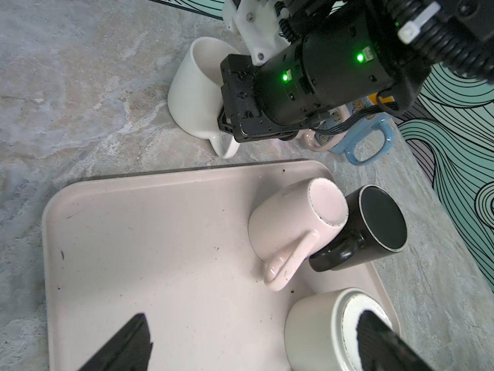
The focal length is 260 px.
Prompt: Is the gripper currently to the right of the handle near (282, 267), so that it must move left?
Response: nope

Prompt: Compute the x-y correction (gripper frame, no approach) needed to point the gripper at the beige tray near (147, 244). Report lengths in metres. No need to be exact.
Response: 0.10 left, then 0.09 down

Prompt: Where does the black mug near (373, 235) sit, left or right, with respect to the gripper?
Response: right

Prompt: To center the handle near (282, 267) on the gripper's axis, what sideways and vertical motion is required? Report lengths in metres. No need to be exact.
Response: 0.03 right, then 0.11 down

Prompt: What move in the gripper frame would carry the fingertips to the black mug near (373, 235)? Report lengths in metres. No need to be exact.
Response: 0.13 right, then 0.09 down, then 0.16 forward

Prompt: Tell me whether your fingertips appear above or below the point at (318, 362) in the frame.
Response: above

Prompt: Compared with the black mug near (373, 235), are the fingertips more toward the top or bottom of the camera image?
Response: bottom

